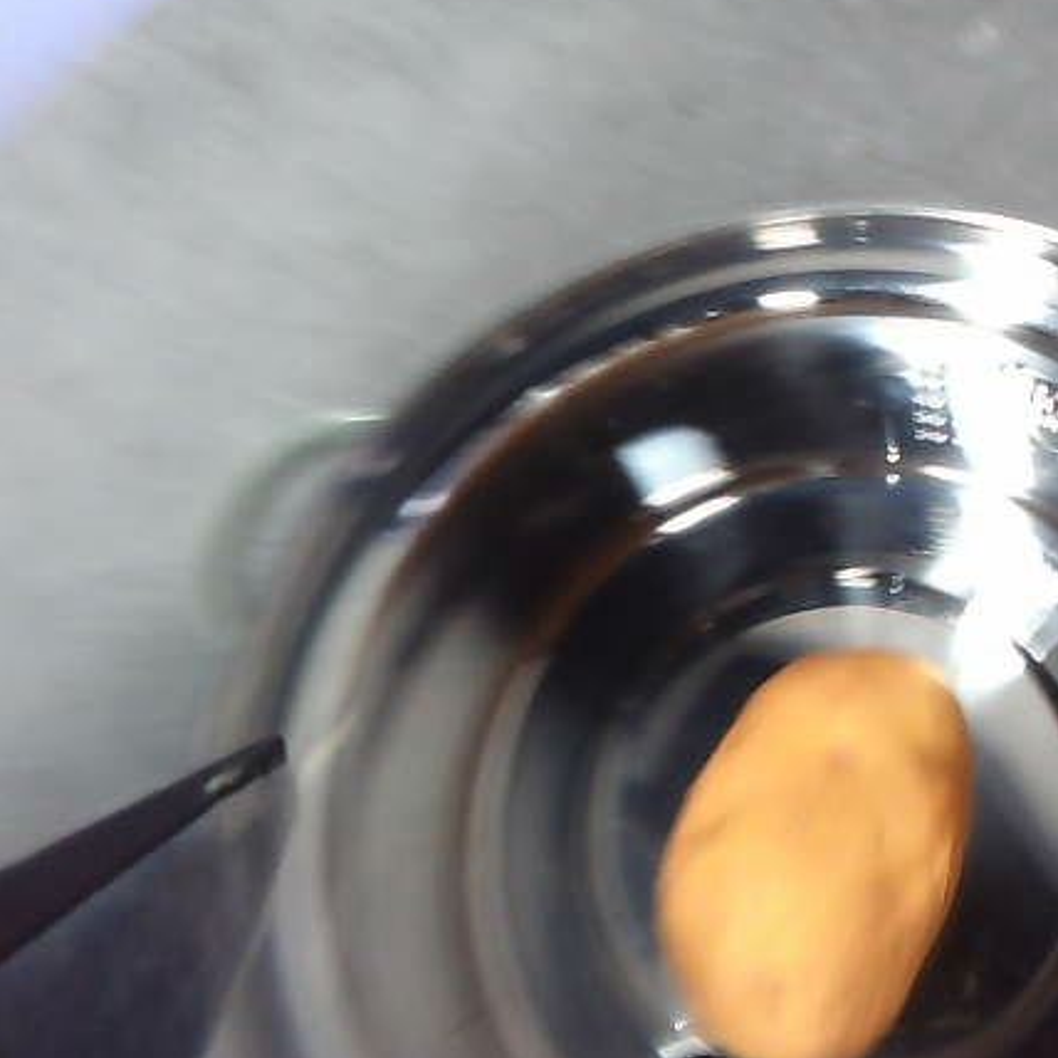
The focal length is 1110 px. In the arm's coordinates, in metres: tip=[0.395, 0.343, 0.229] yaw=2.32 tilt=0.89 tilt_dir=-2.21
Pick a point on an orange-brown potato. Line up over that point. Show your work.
Orange-brown potato: pixel (821, 861)
Spot straight below the gripper: (788, 927)
Error right in the picture ~ 0.008 m
Error up in the picture ~ 0.012 m
Picture right, in the arm's axes = (cos(yaw), sin(yaw)) = (cos(2.32), sin(2.32)) = (-0.681, 0.732)
Picture up, in the arm's axes = (-sin(yaw), cos(yaw)) = (-0.732, -0.681)
Move = error right * picture right + error up * picture up = 0.008 * (-0.681, 0.732) + 0.012 * (-0.732, -0.681) = (-0.014, -0.002) m
New position = tip + move = (0.395, 0.343) + (-0.014, -0.002) = (0.381, 0.341) m
Length of the move = sqrt((-0.014)**2 + (-0.002)**2) = 0.014 m
Lined up before moving (within 0.02 m)? 0.014 < 0.02, so yes
